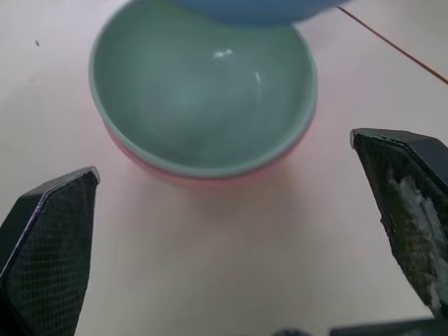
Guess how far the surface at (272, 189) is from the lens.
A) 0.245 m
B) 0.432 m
A) 0.245 m
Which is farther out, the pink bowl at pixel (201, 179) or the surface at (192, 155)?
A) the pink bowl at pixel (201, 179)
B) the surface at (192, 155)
B) the surface at (192, 155)
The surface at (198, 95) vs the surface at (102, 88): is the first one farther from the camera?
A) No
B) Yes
B) Yes
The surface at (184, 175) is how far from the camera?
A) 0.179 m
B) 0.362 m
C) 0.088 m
A) 0.179 m
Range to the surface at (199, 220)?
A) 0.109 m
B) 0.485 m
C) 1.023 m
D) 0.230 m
D) 0.230 m
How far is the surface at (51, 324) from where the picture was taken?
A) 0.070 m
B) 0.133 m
A) 0.070 m
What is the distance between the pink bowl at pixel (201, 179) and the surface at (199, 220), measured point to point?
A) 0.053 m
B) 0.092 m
A) 0.053 m
